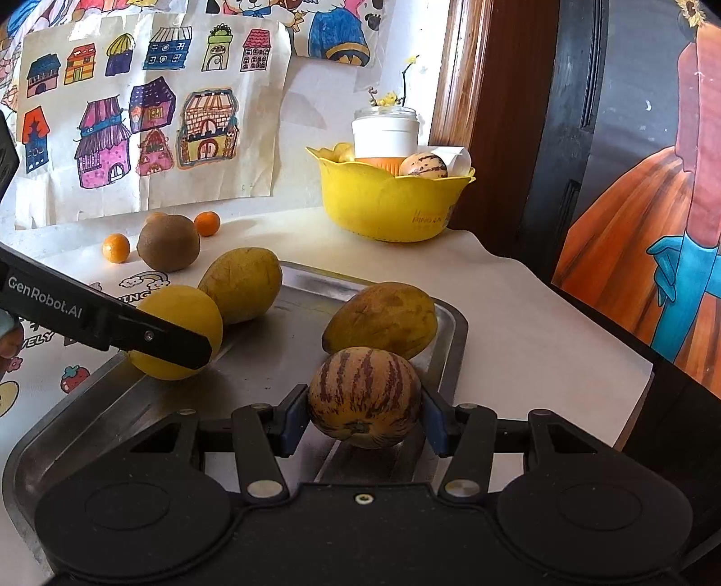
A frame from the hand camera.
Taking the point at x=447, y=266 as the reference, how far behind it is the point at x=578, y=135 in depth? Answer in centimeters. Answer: ~8.1 cm
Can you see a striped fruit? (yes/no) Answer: Yes
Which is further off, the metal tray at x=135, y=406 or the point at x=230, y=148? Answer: The point at x=230, y=148
